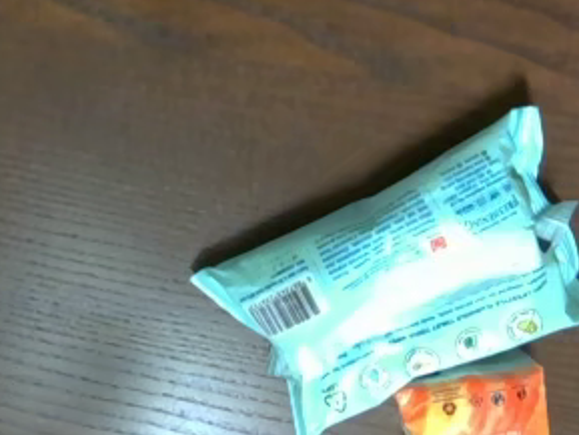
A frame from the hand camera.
Is the spot at pixel (129, 321) at less than 60 cm from the camera? Return a boolean.
true
How much distance separates the camera from the spot at pixel (1, 423) (centimeters)?
Close to 25.8 cm.
How far off is the spot at pixel (217, 41) from whoever took this picture (centimeters)?
Roughly 23.7 cm from the viewpoint.
